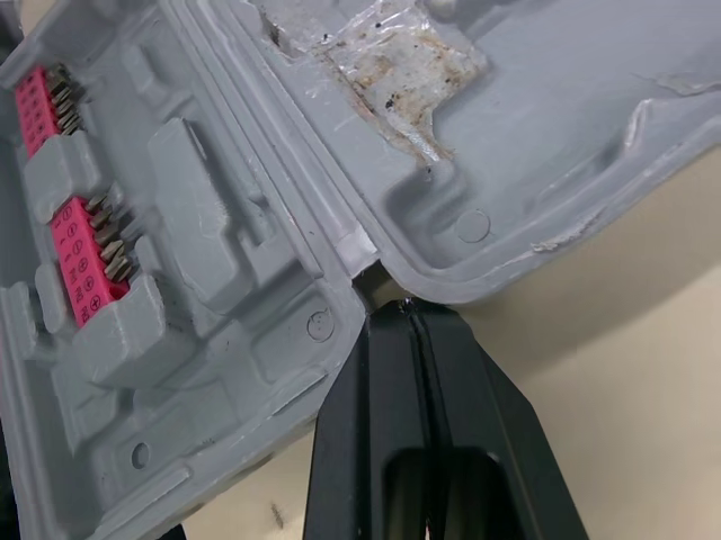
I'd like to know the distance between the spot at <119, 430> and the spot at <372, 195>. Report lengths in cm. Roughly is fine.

About 11 centimeters

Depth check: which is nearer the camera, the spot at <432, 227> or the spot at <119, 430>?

The spot at <432, 227>

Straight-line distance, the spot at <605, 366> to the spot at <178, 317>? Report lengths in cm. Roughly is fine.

About 12 centimeters

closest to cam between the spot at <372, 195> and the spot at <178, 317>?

The spot at <372, 195>

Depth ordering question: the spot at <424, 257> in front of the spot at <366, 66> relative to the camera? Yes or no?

Yes

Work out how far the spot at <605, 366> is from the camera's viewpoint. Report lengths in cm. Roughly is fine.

About 11 centimeters

